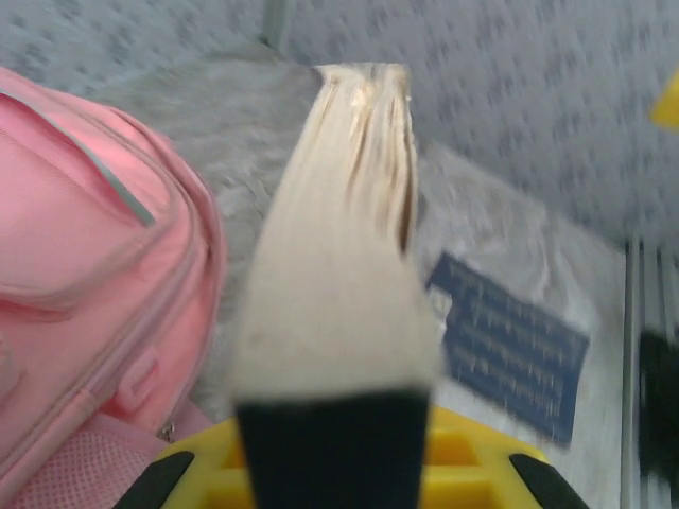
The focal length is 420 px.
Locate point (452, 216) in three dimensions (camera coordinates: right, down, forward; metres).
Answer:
(0.145, -0.051, 0.560)

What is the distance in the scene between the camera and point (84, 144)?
272mm

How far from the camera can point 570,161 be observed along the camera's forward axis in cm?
66.0

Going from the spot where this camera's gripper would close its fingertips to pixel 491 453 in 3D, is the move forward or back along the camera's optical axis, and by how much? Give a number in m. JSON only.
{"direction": "back", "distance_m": 0.030}

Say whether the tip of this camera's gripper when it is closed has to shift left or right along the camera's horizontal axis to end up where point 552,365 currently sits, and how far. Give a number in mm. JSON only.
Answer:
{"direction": "right", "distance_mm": 213}

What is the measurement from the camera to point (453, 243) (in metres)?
0.524

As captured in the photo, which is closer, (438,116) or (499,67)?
(499,67)

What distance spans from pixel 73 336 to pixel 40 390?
0.033 metres

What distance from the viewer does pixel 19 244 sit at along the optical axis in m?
0.222

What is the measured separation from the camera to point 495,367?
40.5cm

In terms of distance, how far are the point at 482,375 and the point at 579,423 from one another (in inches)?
4.33

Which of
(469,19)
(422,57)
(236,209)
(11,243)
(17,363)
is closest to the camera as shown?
(17,363)

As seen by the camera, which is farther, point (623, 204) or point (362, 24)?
point (362, 24)

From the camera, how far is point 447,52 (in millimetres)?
662

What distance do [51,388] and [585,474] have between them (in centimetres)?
41.5

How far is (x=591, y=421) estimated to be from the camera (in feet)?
1.331

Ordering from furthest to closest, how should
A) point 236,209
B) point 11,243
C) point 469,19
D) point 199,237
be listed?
1. point 469,19
2. point 236,209
3. point 199,237
4. point 11,243

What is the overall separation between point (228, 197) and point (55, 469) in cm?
31.1

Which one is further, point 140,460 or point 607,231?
point 607,231

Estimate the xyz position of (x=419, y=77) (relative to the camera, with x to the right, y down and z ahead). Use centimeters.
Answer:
(12.7, -30.1, 70.4)

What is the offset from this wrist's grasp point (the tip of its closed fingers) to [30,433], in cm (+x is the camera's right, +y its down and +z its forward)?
(-14.5, 4.7, 9.6)

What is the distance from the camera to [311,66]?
2.435ft

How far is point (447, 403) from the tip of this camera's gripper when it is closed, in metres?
0.312

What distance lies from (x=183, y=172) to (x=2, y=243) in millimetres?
162

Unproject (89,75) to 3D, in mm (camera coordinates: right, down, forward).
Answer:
(-324, -228, 523)

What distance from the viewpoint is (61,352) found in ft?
0.706

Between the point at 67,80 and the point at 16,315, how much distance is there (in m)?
0.417
